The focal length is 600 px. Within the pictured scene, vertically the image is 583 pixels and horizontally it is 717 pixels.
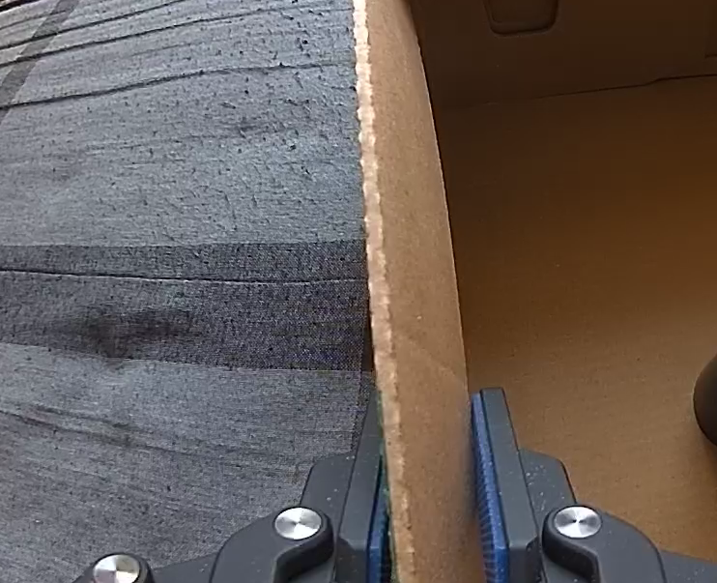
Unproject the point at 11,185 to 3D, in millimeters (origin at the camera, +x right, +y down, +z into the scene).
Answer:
(-204, -58, 301)

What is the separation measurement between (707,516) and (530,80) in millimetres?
183

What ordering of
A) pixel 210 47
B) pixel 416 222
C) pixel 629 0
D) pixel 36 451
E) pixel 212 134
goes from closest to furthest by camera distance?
1. pixel 416 222
2. pixel 629 0
3. pixel 36 451
4. pixel 212 134
5. pixel 210 47

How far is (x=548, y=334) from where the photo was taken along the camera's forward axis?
195 mm

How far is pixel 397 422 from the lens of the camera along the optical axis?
0.274 ft

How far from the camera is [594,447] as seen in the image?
175 millimetres

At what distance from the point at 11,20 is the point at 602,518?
52.4 cm

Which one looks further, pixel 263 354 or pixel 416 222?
pixel 263 354

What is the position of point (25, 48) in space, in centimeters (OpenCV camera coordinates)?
(-25.5, -17.4, 36.9)

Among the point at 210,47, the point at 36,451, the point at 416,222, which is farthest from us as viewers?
the point at 210,47

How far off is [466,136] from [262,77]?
0.115m

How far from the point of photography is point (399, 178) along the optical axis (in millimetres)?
115

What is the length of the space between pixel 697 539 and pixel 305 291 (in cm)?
16.4

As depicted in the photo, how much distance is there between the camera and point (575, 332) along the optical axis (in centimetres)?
19.3

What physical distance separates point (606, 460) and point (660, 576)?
11.6cm

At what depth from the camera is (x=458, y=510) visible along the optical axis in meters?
0.101

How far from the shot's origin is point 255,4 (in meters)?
0.319

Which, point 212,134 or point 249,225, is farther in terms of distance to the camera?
point 212,134

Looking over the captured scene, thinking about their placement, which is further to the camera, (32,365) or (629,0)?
(32,365)

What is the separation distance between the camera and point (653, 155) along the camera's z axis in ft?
0.707

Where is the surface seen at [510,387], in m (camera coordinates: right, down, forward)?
(0.050, 0.032, 0.190)

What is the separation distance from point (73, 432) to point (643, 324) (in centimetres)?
22.2

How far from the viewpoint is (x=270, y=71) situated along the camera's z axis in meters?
0.288
